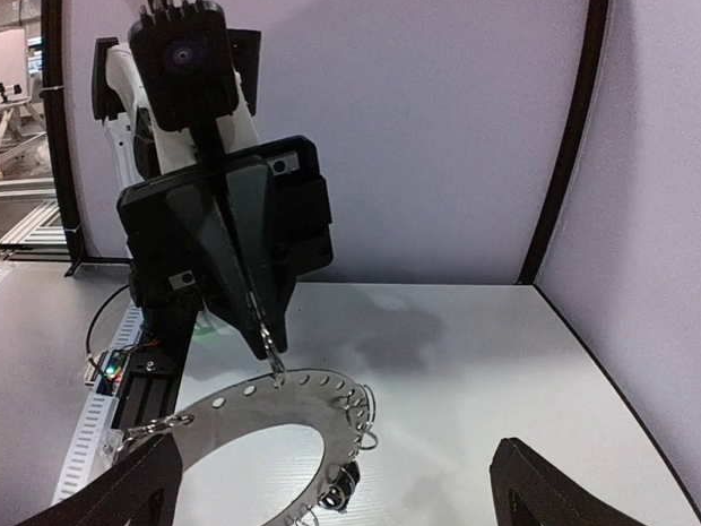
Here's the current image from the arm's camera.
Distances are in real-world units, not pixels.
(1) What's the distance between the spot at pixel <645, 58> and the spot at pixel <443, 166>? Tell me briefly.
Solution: approx 0.461 metres
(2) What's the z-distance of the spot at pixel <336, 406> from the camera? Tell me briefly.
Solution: 0.134 metres from the camera.
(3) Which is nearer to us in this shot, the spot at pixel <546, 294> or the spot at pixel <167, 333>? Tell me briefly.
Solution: The spot at pixel <167, 333>, it seems.
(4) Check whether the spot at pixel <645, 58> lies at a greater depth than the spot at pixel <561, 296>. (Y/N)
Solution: N.
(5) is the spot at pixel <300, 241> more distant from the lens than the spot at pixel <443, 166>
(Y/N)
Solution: N.
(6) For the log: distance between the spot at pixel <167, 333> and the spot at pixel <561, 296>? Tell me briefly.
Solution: Roughly 0.789 metres in a straight line.
